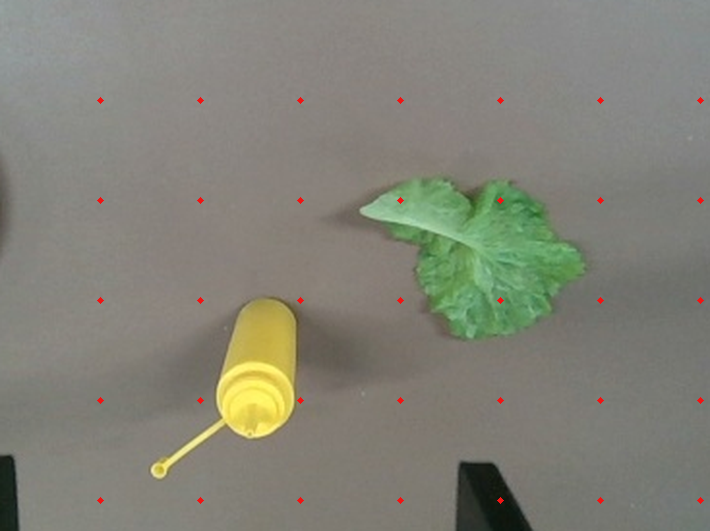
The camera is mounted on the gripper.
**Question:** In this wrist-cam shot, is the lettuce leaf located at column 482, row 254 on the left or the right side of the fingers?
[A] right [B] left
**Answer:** A

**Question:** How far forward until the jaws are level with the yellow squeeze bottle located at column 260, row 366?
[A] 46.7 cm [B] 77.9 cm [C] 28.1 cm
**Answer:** C

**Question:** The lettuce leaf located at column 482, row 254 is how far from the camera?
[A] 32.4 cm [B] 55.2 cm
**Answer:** B

